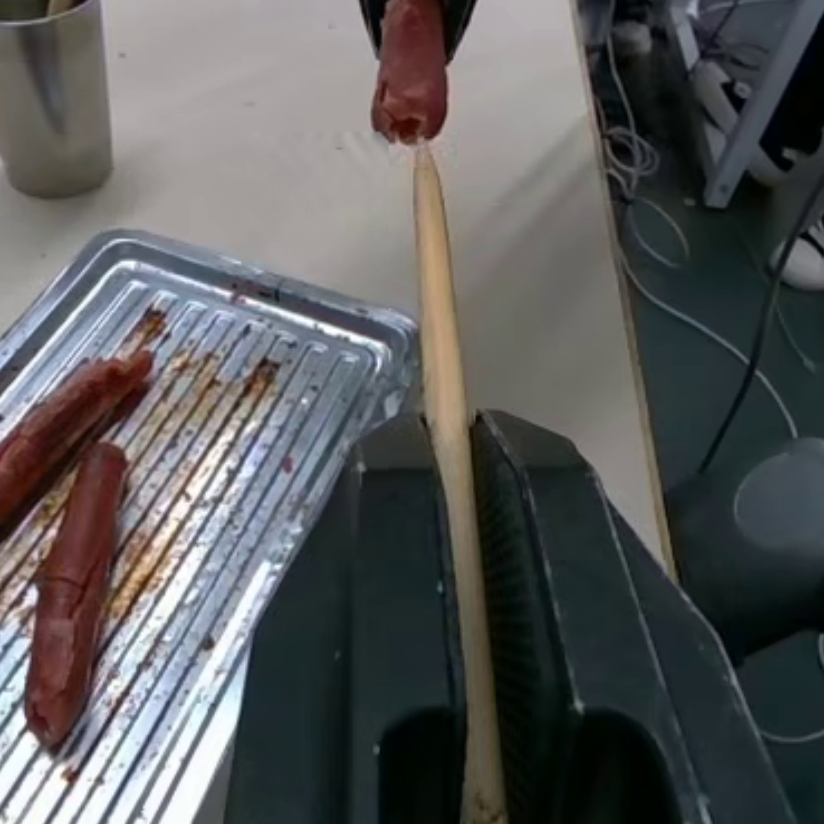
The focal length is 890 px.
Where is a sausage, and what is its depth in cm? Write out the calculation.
Position in the image: (72, 581)
Edge pixels: (46, 744), (96, 444)
Span in pixels = √((96 − 46)² + (744 − 444)²) = 304 px
Actual span ≈ 8.8 cm
Depth = focal length × actual span / span in pixels = 890 × 8.8 / 304 = 25.8 cm
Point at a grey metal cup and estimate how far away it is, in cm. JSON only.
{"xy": [34, 68], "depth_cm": 34.0}
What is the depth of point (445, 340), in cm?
11.7
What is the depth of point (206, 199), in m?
0.38
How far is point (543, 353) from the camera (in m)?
0.33
